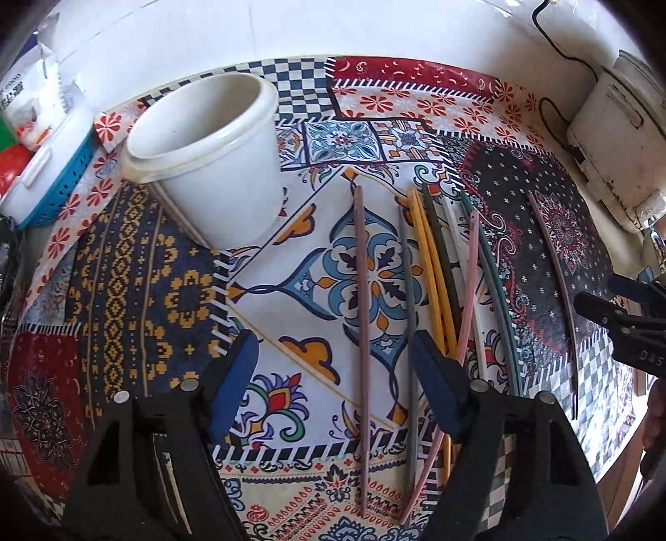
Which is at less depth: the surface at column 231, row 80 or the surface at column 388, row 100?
When the surface at column 231, row 80 and the surface at column 388, row 100 are compared by distance to the camera, the closer is the surface at column 231, row 80.
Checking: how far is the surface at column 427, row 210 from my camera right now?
The range from the camera to the surface at column 427, row 210 is 19 cm.
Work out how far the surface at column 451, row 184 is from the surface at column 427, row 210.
The estimated distance from the surface at column 427, row 210 to the surface at column 451, row 184 is 5 cm.
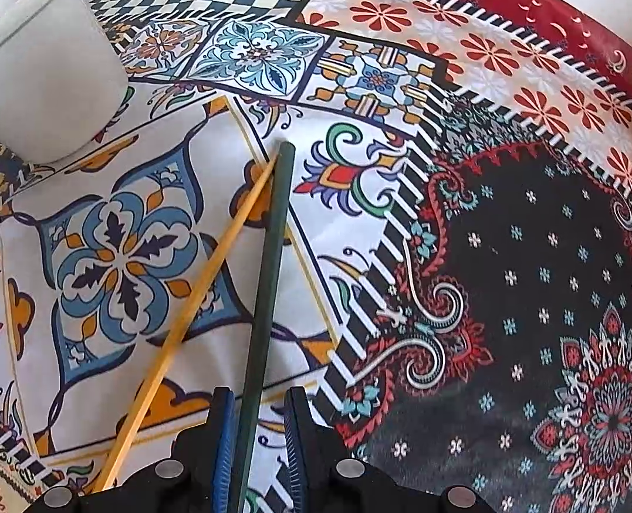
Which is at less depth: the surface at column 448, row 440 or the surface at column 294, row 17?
When the surface at column 448, row 440 and the surface at column 294, row 17 are compared by distance to the camera, the closer is the surface at column 448, row 440.
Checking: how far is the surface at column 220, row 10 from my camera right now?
The range from the camera to the surface at column 220, row 10 is 20 cm.
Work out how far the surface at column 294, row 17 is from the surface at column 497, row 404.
The estimated distance from the surface at column 497, row 404 to the surface at column 294, row 17 is 23 cm.
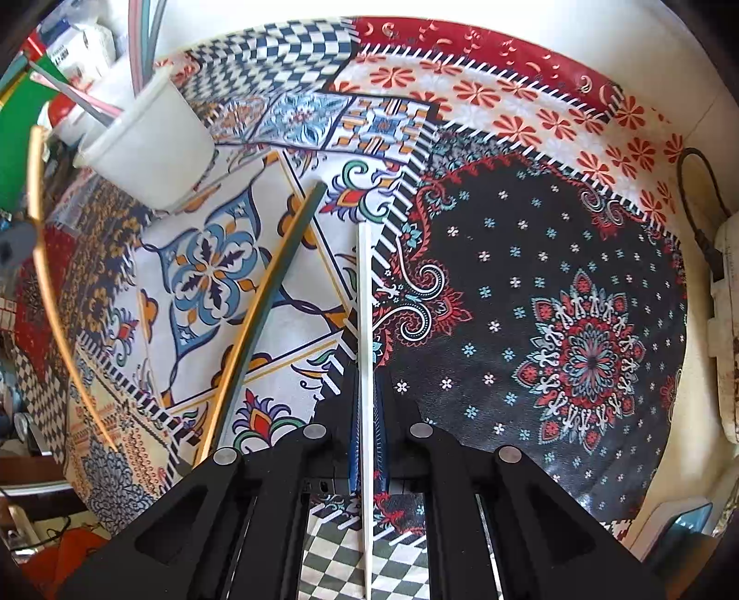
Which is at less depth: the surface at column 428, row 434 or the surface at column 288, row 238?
When the surface at column 428, row 434 and the surface at column 288, row 238 are compared by distance to the camera, the closer is the surface at column 428, row 434.
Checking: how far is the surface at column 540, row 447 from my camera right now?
The range from the camera to the surface at column 540, row 447 is 12 cm.
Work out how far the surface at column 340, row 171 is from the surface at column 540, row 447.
The estimated distance from the surface at column 540, row 447 to the surface at column 340, row 171 is 20 cm.
